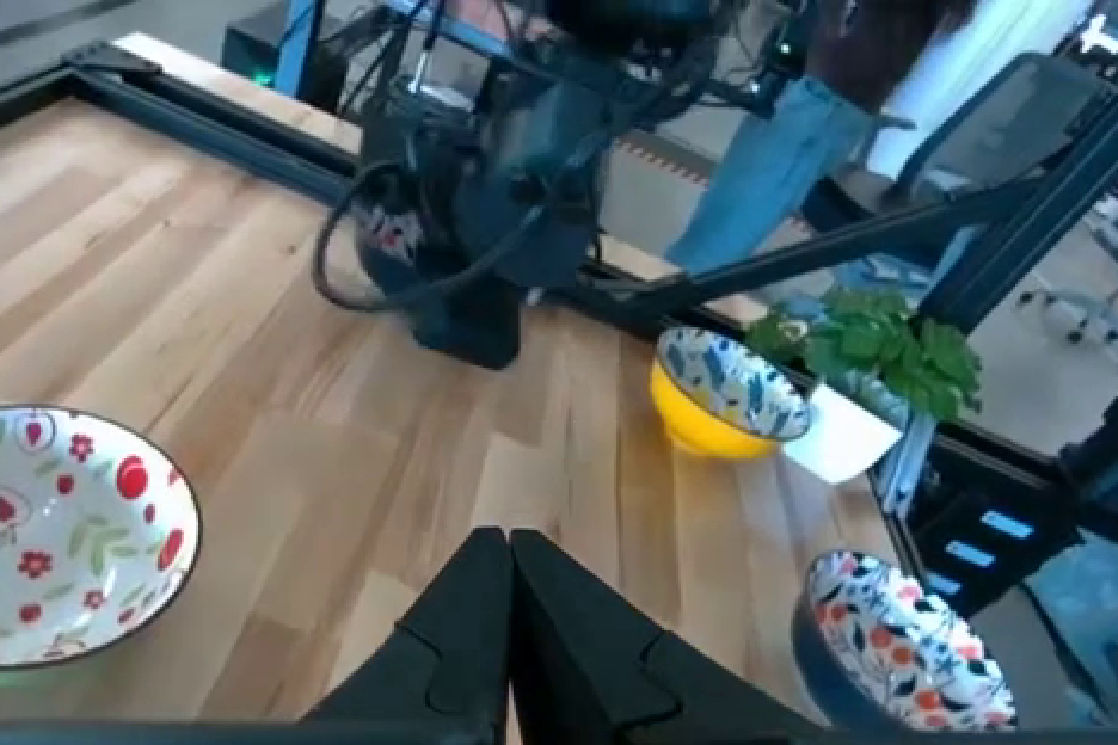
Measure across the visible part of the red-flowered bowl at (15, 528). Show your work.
Actual size ≈ 10.4 cm
Edge pixels: (11, 407), (11, 667)
Size in the image = 667 − 407 = 260 px
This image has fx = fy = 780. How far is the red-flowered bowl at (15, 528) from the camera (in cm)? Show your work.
Depth = focal length × actual size ÷ size in the image = 780 × 10.4 ÷ 260 = 31.2 cm
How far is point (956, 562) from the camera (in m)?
0.733
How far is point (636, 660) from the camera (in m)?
0.069
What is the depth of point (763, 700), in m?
0.063
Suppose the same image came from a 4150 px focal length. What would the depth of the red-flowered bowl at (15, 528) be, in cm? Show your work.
Depth = focal length × actual size ÷ size in the image = 4150 × 10.4 ÷ 260 = 166.0 cm
